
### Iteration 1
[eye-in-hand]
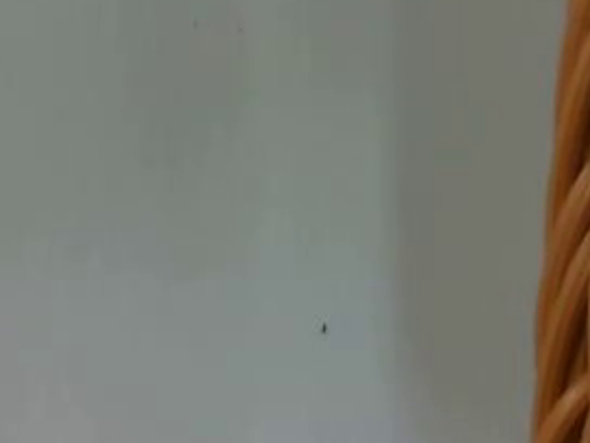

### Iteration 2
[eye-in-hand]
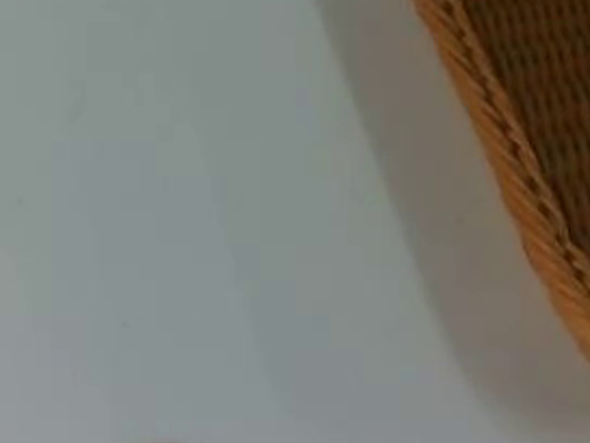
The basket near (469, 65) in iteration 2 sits 486 mm from the camera.
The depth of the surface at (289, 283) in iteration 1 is 271 mm.
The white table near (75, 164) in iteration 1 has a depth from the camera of 245 mm.
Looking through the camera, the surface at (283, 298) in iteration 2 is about 492 mm away.
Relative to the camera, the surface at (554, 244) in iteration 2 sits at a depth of 440 mm.
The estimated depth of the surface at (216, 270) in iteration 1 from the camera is 263 mm.
